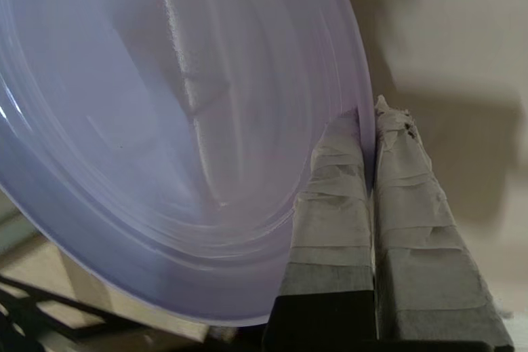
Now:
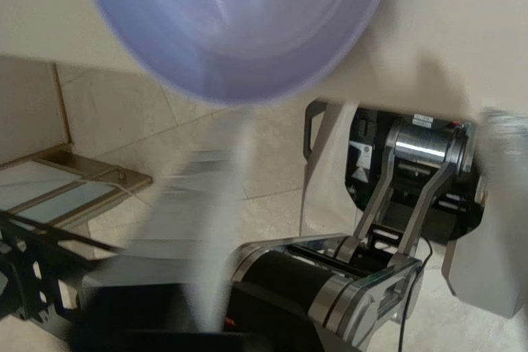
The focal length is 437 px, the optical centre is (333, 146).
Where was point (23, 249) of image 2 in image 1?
[5, 313]
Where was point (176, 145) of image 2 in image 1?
hidden
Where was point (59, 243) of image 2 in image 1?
[38, 305]
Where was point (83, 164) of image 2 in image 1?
hidden
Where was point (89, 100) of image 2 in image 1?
hidden
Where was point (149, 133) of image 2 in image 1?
hidden
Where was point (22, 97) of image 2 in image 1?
hidden
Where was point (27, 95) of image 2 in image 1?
hidden
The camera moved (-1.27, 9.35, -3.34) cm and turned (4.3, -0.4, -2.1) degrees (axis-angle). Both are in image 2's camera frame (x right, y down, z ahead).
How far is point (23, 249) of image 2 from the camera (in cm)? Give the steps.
Match in image 1: (5, 313)
Lens distortion: too large to triangulate
Depth ≈ 52.9 cm
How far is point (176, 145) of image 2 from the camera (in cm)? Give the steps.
Match in image 1: hidden, so can't triangulate
Depth ≈ 156.7 cm
